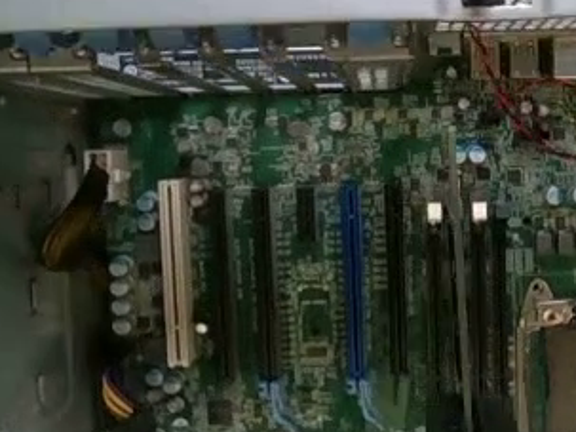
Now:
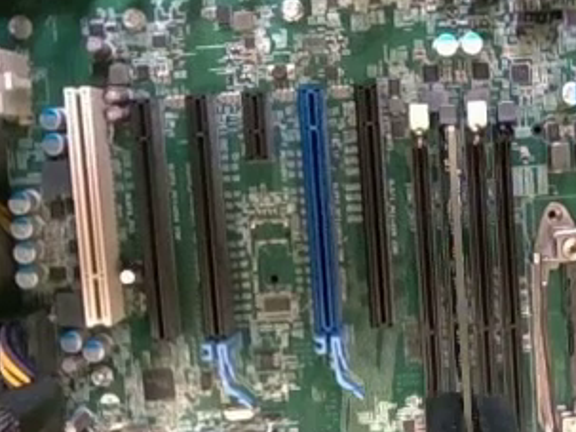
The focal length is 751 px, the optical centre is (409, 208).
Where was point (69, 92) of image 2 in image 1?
[162, 184]
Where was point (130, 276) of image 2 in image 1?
[203, 328]
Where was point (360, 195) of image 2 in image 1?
[385, 267]
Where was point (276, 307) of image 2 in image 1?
[315, 354]
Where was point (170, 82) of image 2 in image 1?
[238, 175]
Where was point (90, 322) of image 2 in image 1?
[171, 363]
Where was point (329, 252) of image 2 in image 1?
[360, 311]
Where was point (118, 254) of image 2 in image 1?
[193, 308]
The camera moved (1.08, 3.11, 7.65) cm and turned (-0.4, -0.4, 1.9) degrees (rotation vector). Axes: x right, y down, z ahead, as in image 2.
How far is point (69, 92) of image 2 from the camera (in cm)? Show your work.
Same point in image 1: (162, 184)
Lens distortion: small
Corrected for the turn = (162, 184) rotated by (0.4, 0.4, -1.9) degrees = (167, 187)
Disparity in x = 167 - 69 = 98 px
Pixels from centre = 167 - 409 = -242 px
Depth = (focal length * move right - pixels from centre * move ahead) / disparity = (751 * 1.08 - (-242) * 7.65) / 98 = (811.08 - (-1851.3)) / 98 = 2662.38 / 98 = 27.2 cm
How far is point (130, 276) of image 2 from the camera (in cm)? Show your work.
Same point in image 1: (203, 328)
Lens distortion: small
Corrected for the turn = (203, 328) rotated by (0.4, 0.4, -1.9) degrees = (213, 329)
Disparity in x = 213 - 130 = 83 px
Pixels from centre = 213 - 409 = -196 px
Depth = (focal length * move right - pixels from centre * move ahead) / disparity = (751 * 1.08 - (-196) * 7.65) / 83 = (811.08 - (-1499.4)) / 83 = 2310.48 / 83 = 27.8 cm
